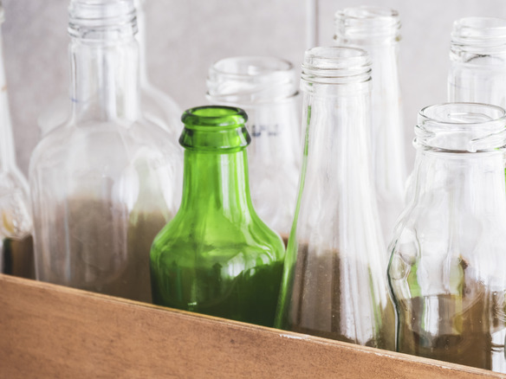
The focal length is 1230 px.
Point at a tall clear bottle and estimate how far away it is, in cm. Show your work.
Pixel: (335, 211)
Edge pixels: (333, 48), (338, 338)
Span in the image = √((338 - 333)² + (338 - 48)²) = 290 px
Real span ≈ 12.0 cm
Distance from the camera = focal length · real span / span in the image = 1230 · 12.0 / 290 = 50.9 cm
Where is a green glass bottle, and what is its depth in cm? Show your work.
Pixel: (217, 228)
Edge pixels: (210, 105), (223, 317)
Span in the image = √((223 - 210)² + (317 - 105)²) = 212 px
Real span ≈ 9.0 cm
Distance from the camera = focal length · real span / span in the image = 1230 · 9.0 / 212 = 52.2 cm
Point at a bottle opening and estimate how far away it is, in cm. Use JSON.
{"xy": [463, 128], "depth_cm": 46.1}
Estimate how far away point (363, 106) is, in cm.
49.7
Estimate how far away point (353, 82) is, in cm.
49.0
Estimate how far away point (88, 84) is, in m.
0.57
